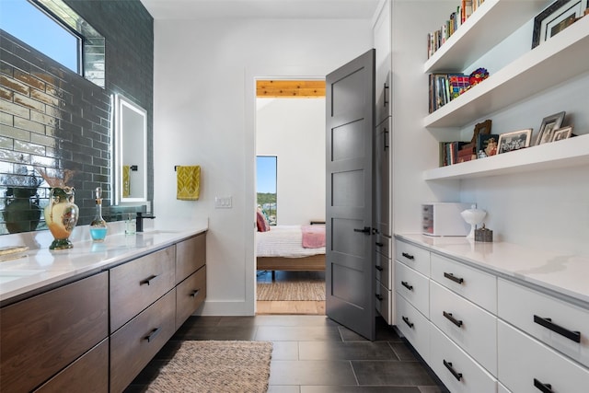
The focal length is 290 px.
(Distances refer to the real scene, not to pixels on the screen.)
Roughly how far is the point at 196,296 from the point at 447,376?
198cm

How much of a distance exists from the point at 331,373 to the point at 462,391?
769 mm

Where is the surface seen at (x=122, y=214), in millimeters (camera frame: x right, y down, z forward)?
(-1413, 152, 2354)

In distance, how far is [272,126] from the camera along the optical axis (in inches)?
269

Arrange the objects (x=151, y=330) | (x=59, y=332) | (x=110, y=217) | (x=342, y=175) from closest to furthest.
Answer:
1. (x=59, y=332)
2. (x=151, y=330)
3. (x=110, y=217)
4. (x=342, y=175)

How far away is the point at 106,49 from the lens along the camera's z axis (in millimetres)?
2146

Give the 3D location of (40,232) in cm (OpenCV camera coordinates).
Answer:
(-135, 19, 152)

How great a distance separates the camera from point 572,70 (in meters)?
1.38

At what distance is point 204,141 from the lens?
9.48 feet

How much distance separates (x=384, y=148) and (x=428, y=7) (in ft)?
3.98

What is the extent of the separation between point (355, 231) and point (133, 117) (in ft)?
7.16

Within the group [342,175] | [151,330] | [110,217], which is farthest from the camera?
[342,175]

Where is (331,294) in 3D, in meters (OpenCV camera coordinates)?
(0.36, 0.94, 2.72)

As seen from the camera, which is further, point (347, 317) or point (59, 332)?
point (347, 317)

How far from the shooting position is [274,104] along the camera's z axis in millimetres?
6891

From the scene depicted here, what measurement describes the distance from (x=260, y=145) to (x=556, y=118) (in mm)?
5801

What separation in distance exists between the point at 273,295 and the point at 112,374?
87.2 inches

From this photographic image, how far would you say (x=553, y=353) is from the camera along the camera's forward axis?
3.12 ft

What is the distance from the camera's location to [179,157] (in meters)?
2.89

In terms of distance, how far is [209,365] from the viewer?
1.93 meters

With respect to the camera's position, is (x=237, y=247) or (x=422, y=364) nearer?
(x=422, y=364)

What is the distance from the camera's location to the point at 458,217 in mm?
2191

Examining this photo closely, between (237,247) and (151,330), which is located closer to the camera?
(151,330)
